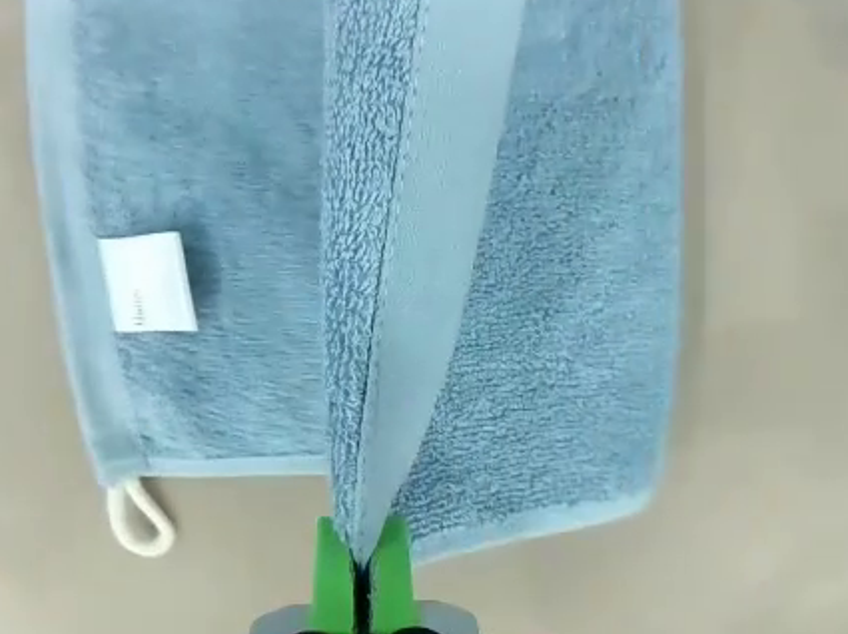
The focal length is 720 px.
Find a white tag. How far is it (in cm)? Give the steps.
Position in the image: (146, 272)
Opposite edges: (138, 237), (156, 331)
Apparent size = √((156 - 138)² + (331 - 237)²) = 96 px
Real size ≈ 3.1 cm
Distance from the camera = focal length × real size / apparent size = 720 × 3.1 / 96 = 23.2 cm
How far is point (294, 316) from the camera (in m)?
0.22
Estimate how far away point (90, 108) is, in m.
0.21
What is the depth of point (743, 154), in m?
0.19
